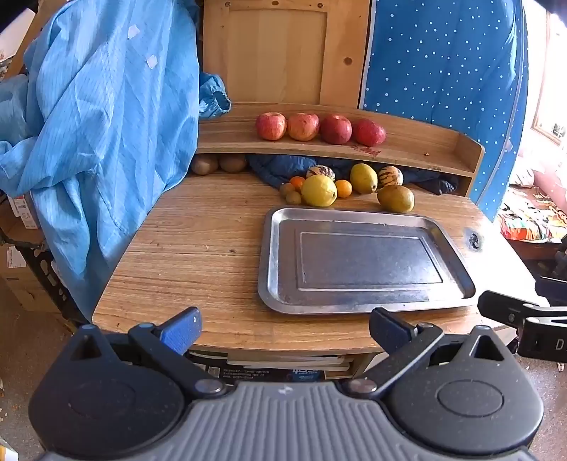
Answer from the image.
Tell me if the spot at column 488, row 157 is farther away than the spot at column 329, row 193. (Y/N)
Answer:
Y
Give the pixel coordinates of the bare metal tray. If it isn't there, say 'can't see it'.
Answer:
column 272, row 248
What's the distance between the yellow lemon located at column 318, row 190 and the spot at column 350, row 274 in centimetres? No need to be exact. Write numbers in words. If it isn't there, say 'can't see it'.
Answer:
fifteen centimetres
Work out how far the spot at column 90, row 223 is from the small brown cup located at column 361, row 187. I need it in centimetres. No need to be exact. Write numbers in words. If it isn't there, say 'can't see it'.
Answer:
can't see it
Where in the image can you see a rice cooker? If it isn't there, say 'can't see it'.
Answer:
can't see it
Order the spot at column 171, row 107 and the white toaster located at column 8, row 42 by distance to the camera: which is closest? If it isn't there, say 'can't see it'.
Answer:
can't see it
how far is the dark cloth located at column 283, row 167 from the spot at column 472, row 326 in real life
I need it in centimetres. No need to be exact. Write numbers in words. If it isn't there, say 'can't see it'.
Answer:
forty-one centimetres
